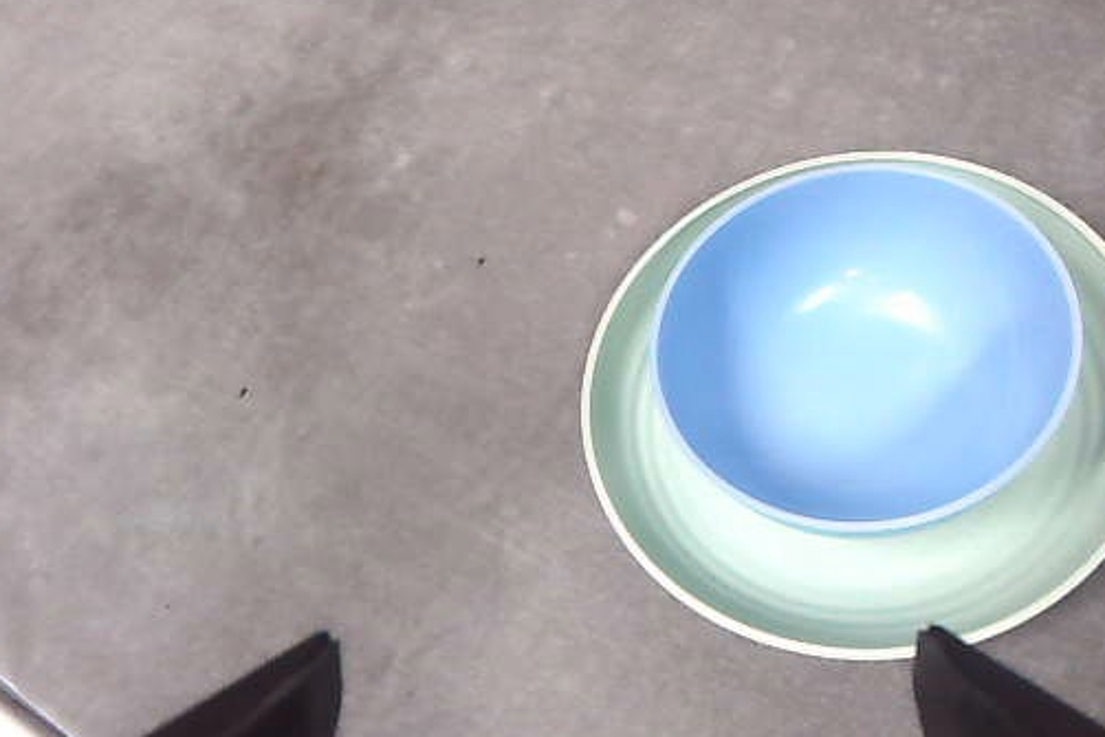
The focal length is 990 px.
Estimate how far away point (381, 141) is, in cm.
49.7
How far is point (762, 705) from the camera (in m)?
0.339
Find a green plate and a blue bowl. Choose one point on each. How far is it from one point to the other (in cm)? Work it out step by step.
Green plate: at (978, 570), depth ≈ 33.5 cm
Blue bowl: at (870, 333), depth ≈ 38.8 cm
Offset in the image plane ≈ 8.8 cm
Depth offset = 38.8 - 33.5 = 5.3 cm
Total distance = sqrt(offset in the image plane^2 + depth offset^2) = sqrt(8.8^2 + 5.3^2) = 10.3 cm
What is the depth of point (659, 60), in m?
0.477
